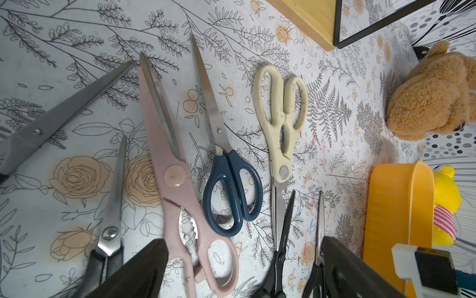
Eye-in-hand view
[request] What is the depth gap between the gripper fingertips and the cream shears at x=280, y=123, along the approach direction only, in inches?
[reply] About 4.7 inches.
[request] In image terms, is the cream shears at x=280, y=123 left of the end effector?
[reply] No.
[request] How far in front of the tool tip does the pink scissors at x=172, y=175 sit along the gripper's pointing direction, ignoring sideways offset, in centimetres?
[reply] About 4.6 centimetres.
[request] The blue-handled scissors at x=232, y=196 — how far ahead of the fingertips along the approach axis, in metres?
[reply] About 0.057 metres.
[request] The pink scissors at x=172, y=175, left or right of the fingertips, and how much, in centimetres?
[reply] Left: 5.3 centimetres.
